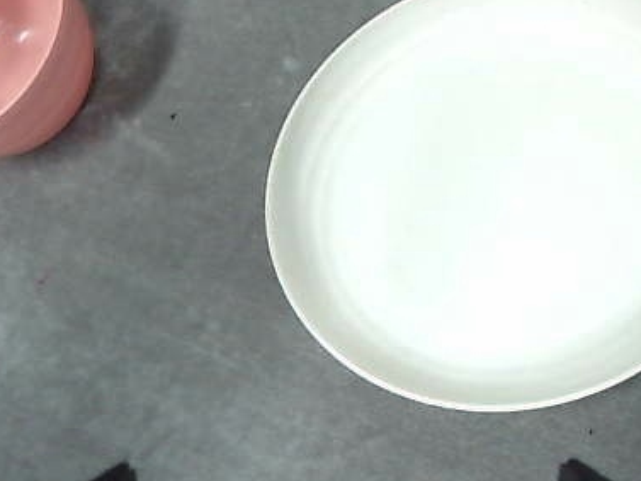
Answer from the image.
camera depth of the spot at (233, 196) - 38.7 centimeters.
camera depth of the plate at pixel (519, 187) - 33.8 centimeters.
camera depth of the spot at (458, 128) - 35.9 centimeters.
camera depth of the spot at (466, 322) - 31.8 centimeters.
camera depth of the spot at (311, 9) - 42.0 centimeters.
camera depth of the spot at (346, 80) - 37.2 centimeters.
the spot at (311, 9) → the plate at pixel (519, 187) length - 15.8 centimeters.
